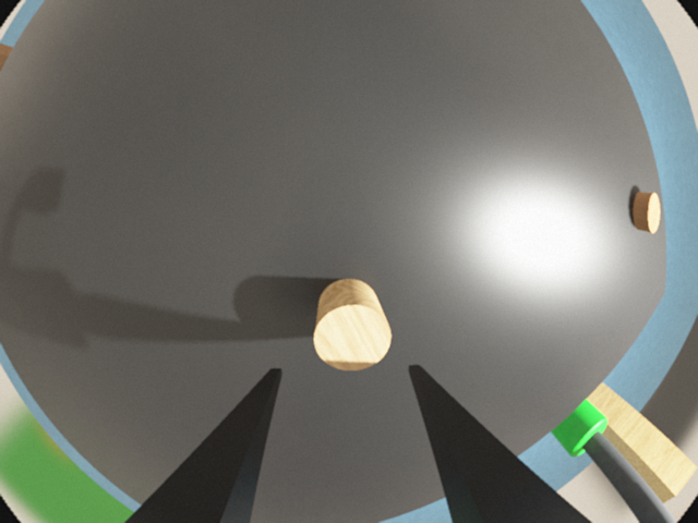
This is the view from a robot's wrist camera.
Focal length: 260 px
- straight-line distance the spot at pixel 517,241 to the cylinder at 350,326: 130 mm
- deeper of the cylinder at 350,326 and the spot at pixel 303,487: the spot at pixel 303,487
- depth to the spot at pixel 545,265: 161 mm
